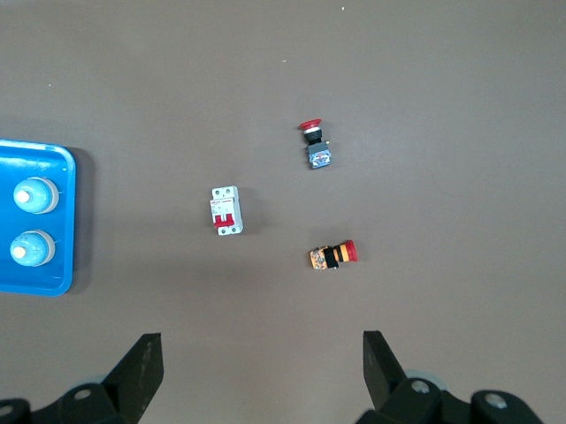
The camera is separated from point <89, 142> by 0.595m.
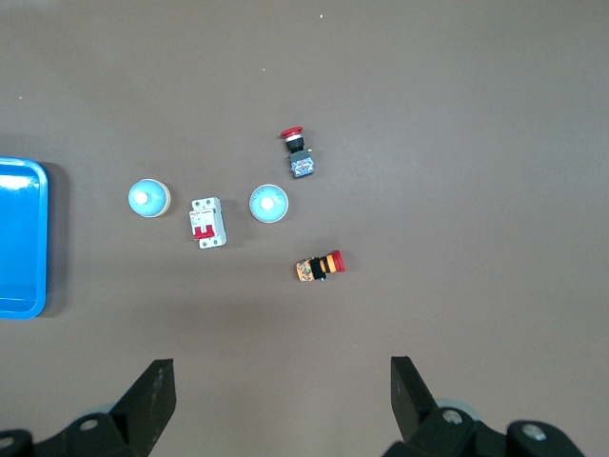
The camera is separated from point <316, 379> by 0.648m.
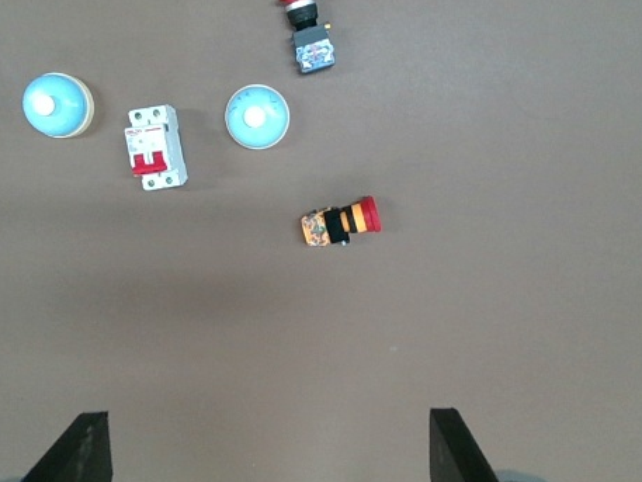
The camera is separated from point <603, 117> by 0.558m.
